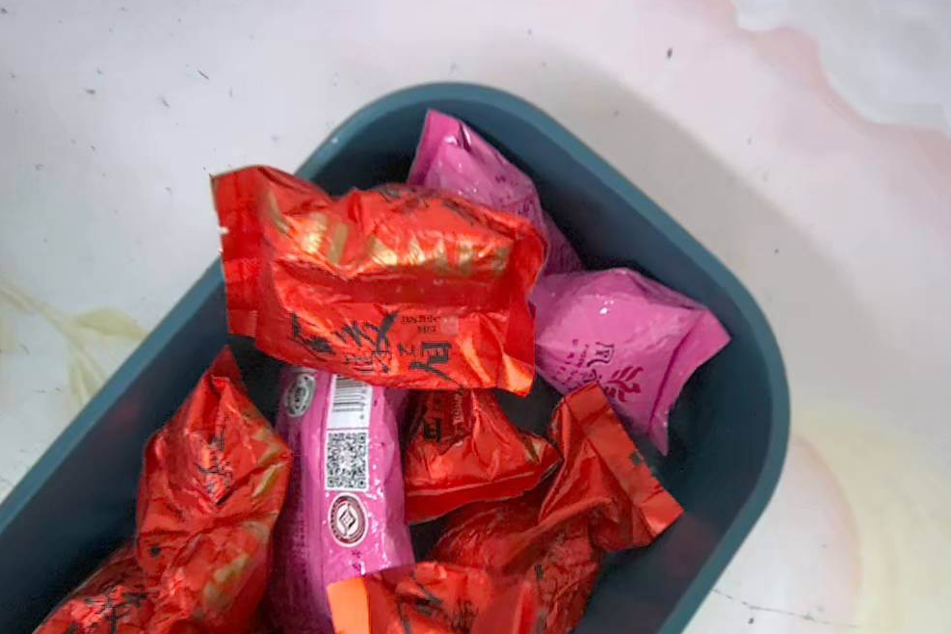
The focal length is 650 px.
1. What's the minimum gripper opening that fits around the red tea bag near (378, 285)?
Looks like 0.05 meters.
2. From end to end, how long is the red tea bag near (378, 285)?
Maybe 0.09 meters.
